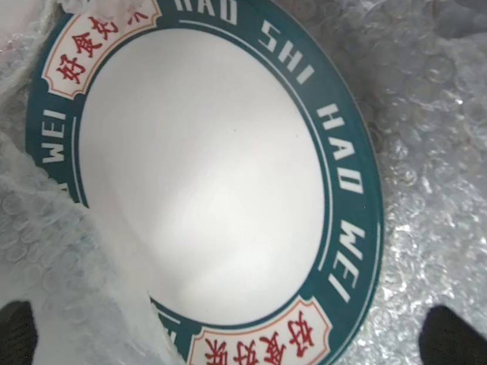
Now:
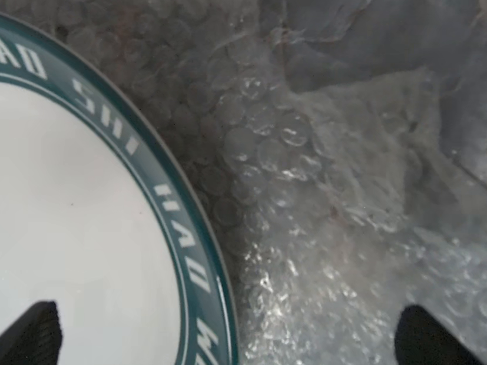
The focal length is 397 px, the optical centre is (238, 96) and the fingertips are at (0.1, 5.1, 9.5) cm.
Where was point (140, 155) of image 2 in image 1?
[309, 83]
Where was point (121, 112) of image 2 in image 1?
[300, 49]
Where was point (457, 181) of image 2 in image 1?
out of view
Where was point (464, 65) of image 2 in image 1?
out of view
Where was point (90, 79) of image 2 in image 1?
[280, 23]
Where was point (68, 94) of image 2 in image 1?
[252, 37]
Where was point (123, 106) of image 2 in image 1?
[306, 42]
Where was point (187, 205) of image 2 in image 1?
[351, 121]
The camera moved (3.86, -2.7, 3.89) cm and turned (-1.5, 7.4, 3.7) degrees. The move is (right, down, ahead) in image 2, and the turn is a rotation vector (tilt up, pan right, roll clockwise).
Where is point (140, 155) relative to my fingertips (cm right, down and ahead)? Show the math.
Same point in image 1: (309, 83)
Lens distortion: small
With the camera's turn undone = (309, 83) rotated by (1.5, -7.4, -3.7) degrees = (256, 70)
Parallax in x = 256 - 140 = 116 px
Pixels from centre = 256 - 238 = 18 px
Depth = (focal length * move right - pixels from centre * move ahead) / parallax = (397 * 3.86 - 18 * 3.89) / 116 = (1532.42 - 70.02) / 116 = 1462.4 / 116 = 12.6 cm
Right of the camera: about -3.1 cm
Down from the camera: about 1.7 cm
Offset = (right, down, depth) - fingertips = (-3.1, 1.7, 12.6) - (0.1, 5.1, 9.5) = (-3.2, -3.4, 3.1) cm
Would the fingertips close on that exact spot? no
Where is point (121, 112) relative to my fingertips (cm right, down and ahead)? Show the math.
Same point in image 1: (300, 49)
Lens distortion: small
With the camera's turn undone = (300, 49) rotated by (1.5, -7.4, -3.7) degrees = (245, 37)
Parallax in x = 245 - 121 = 124 px
Pixels from centre = 245 - 238 = 7 px
Depth = (focal length * move right - pixels from centre * move ahead) / parallax = (397 * 3.86 - 7 * 3.89) / 124 = (1532.42 - 27.23) / 124 = 1505.19 / 124 = 12.1 cm
Right of the camera = (x - centre x) * depth / focal length = (121 - 238) * 12.1 / 397 = -3.6 cm
Down from the camera = (y - centre y) * depth / focal length = (112 - 96) * 12.1 / 397 = 0.5 cm
Offset = (right, down, depth) - fingertips = (-3.6, 0.5, 12.1) - (0.1, 5.1, 9.5) = (-3.7, -4.6, 2.6) cm
Would the fingertips close on that exact spot? no
